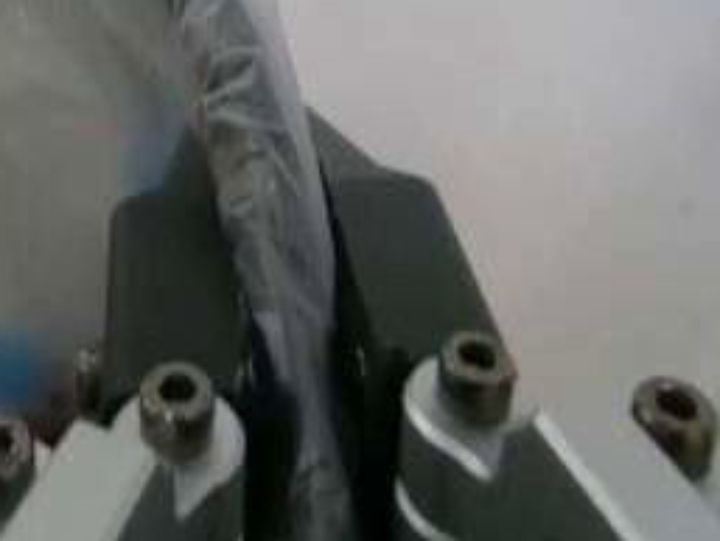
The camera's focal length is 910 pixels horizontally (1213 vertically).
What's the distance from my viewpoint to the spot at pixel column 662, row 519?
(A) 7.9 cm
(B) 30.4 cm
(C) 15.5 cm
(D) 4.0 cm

A

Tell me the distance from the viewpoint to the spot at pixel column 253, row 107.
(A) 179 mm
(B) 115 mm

B

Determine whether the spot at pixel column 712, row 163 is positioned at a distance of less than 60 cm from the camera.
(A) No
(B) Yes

B

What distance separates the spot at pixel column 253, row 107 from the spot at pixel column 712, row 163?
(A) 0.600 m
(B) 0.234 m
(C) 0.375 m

C

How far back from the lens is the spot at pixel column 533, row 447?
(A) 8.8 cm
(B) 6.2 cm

A

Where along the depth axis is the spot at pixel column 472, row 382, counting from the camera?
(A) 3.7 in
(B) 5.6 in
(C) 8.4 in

A

